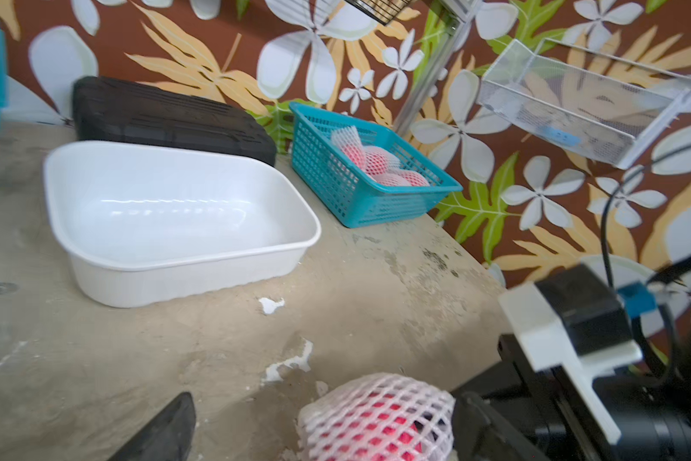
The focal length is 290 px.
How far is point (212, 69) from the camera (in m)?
0.47
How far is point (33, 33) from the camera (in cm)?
33.9
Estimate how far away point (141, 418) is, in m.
0.20
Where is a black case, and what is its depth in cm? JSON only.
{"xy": [126, 112], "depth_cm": 33.7}
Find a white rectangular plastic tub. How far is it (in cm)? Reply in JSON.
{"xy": [172, 223], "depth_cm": 33.7}
